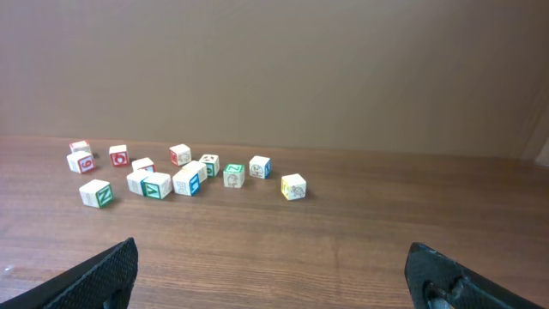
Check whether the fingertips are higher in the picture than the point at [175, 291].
Yes.
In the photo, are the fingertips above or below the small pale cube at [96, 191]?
The fingertips appear below the small pale cube at [96, 191] in the photo.
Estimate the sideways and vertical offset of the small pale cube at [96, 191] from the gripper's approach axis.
It's 26.1 centimetres to the left and 14.9 centimetres down.
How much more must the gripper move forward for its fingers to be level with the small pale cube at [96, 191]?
27.4 centimetres or so.
